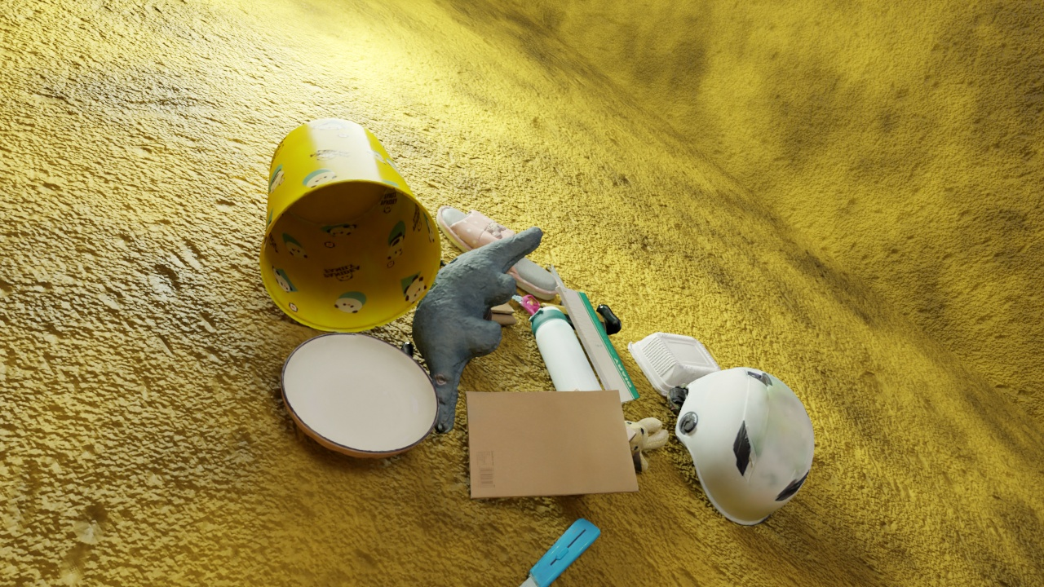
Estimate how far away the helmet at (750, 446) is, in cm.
120.2
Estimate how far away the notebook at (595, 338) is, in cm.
124.0
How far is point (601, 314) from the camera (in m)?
1.307
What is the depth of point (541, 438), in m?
0.960
